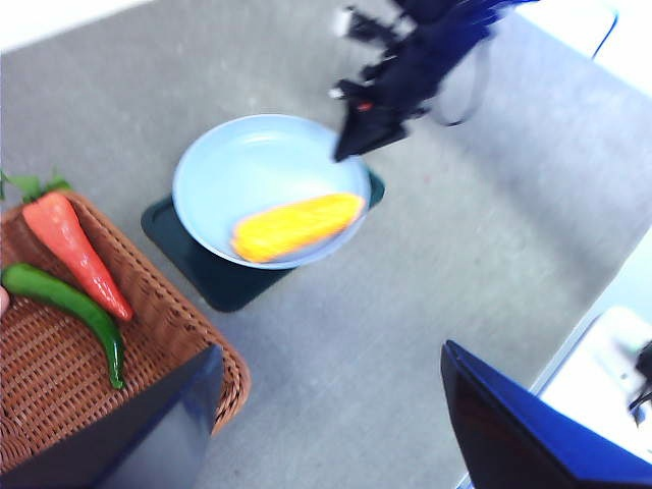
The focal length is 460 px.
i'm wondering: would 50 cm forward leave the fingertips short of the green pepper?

no

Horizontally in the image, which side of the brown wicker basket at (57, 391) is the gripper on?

right

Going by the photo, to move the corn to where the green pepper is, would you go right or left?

left

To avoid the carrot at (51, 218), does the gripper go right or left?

right

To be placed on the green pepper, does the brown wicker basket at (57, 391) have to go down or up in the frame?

up

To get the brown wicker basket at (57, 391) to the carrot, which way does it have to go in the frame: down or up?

up

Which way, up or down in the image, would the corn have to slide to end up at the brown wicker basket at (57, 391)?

down

